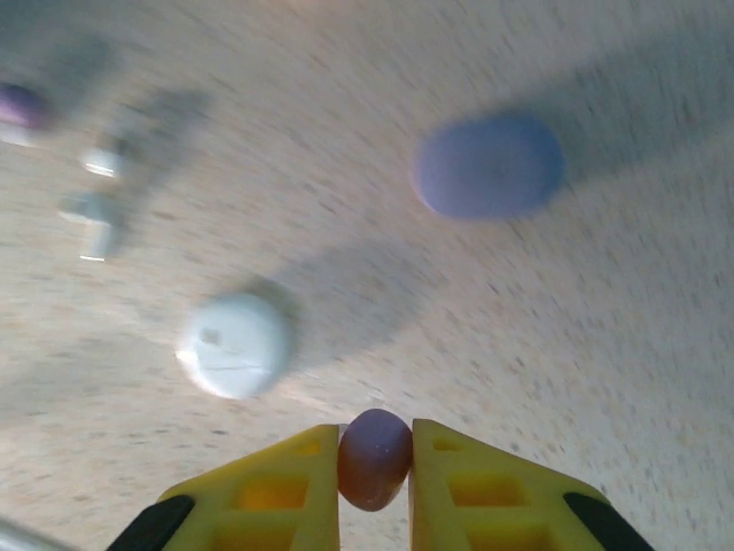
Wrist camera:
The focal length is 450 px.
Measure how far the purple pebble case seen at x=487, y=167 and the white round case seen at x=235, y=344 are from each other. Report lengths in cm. 13.0
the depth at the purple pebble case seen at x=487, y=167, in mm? 177
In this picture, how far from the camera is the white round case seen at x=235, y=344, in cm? 19.8
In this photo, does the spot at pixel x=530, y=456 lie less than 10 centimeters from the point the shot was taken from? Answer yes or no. No
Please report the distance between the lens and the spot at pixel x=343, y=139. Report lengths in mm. 203
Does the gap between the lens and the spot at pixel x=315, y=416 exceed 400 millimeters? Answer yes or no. No
